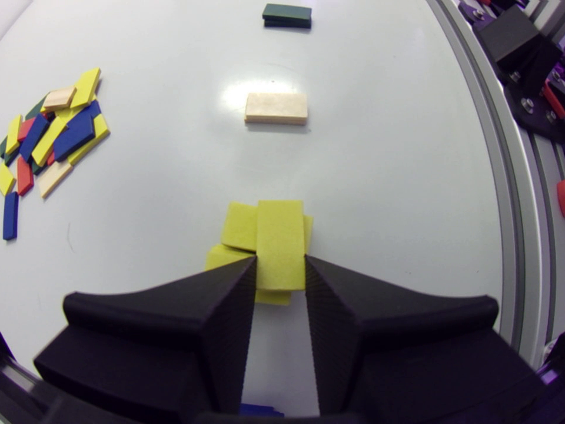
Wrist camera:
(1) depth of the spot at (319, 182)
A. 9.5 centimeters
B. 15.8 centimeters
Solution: B. 15.8 centimeters
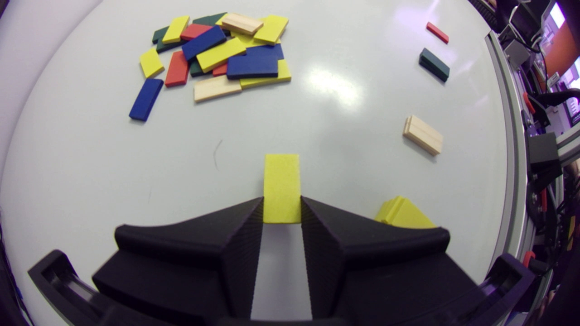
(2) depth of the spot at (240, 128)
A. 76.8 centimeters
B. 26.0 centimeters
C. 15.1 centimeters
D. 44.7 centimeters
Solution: C. 15.1 centimeters
